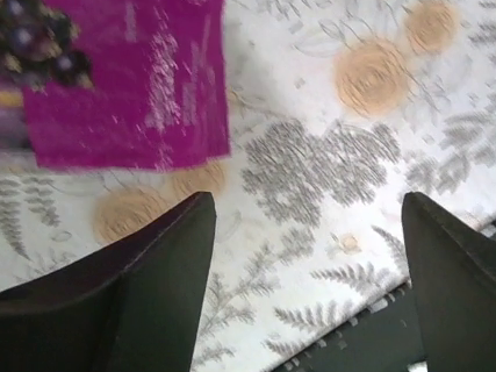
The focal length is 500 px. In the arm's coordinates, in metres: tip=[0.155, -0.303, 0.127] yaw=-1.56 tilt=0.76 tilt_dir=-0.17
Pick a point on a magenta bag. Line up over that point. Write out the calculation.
Magenta bag: pixel (23, 44)
Spot straight below the gripper: (277, 140)
Gap right in the image ≈ -0.098 m
Gap up in the image ≈ 0.046 m
Image right, in the arm's axes = (cos(yaw), sin(yaw)) = (cos(-1.56), sin(-1.56)) = (0.011, -1.000)
Image up, in the arm's axes = (-sin(yaw), cos(yaw)) = (1.000, 0.011)
Move = gap right · image right + gap up · image up = -0.098 · (0.011, -1.000) + 0.046 · (1.000, 0.011) = (0.045, 0.099) m
Target = tip + move = (0.155, -0.303) + (0.045, 0.099) = (0.200, -0.204) m
Distance to move = √(0.045² + 0.099²) = 0.109 m
Lined up to begin with (within 0.02 m)? 0.109 ≥ 0.02, so no
